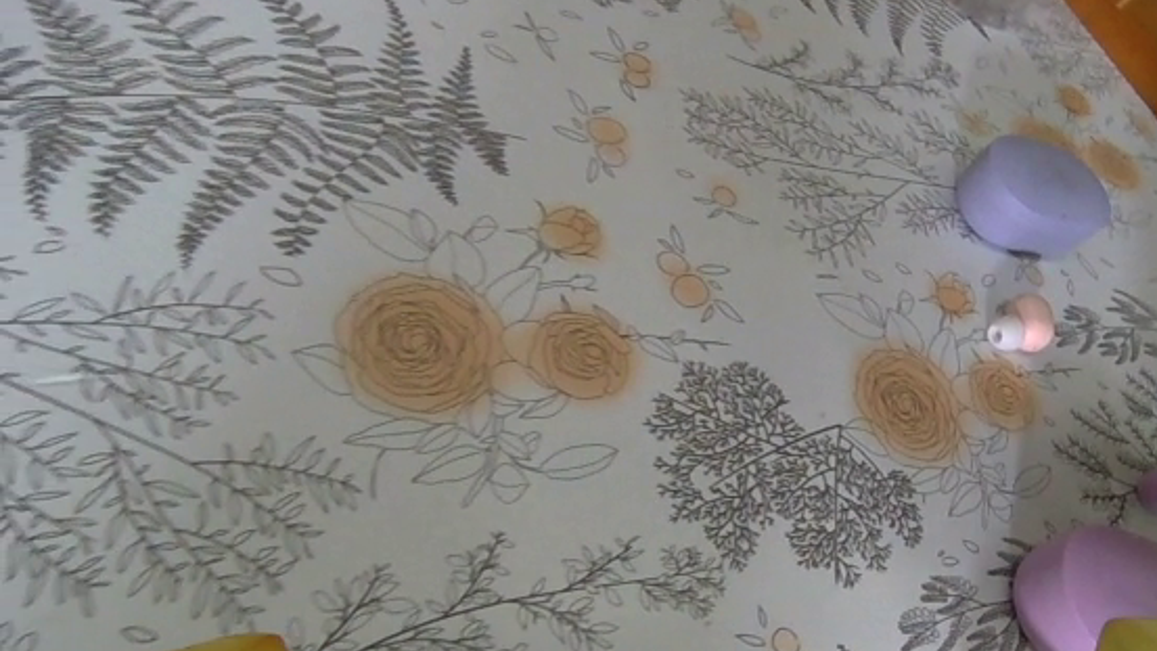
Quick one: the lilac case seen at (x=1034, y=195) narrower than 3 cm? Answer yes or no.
no

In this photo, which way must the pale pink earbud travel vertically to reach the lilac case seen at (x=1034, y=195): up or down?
up

